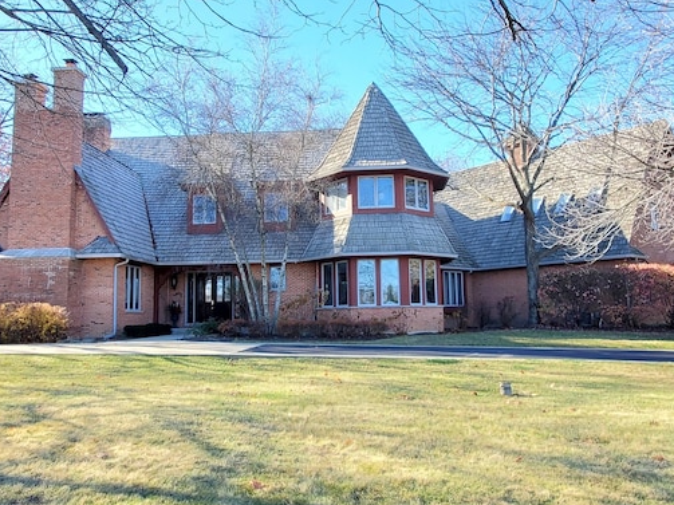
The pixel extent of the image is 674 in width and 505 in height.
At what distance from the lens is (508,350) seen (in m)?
14.8

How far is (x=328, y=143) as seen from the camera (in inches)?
1025

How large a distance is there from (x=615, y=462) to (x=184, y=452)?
3.56 metres

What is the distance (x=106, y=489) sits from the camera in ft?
13.9

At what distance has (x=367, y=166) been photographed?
69.9 ft

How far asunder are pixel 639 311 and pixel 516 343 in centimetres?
702

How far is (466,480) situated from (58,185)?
19261mm

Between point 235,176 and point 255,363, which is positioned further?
point 235,176

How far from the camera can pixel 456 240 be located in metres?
28.2

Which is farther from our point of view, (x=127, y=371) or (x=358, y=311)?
(x=358, y=311)

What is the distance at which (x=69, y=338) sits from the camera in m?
19.5

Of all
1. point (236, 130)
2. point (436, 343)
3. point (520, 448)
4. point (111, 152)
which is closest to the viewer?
point (520, 448)

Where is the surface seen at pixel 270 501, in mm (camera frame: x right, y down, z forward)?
(-439, 1634, 4026)

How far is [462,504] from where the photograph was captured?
4000 millimetres

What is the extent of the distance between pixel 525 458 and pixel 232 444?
250 cm

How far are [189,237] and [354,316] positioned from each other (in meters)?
7.54

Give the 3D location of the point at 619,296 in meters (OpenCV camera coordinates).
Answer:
(9.88, 1.54, 21.21)

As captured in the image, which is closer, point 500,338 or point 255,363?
point 255,363

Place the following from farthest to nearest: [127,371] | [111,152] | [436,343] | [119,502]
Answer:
1. [111,152]
2. [436,343]
3. [127,371]
4. [119,502]

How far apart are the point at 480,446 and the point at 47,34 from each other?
4968 millimetres

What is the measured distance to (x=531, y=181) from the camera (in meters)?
24.6

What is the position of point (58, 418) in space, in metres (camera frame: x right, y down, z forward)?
(-2.91, 1.74, 6.42)

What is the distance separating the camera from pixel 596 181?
37.0 ft
